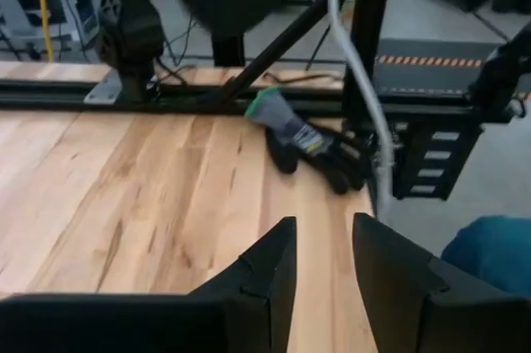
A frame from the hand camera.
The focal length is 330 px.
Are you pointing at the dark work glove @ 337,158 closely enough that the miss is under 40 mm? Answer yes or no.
no
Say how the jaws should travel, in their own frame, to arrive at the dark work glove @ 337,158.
right by 44 mm, down by 82 mm and forward by 342 mm
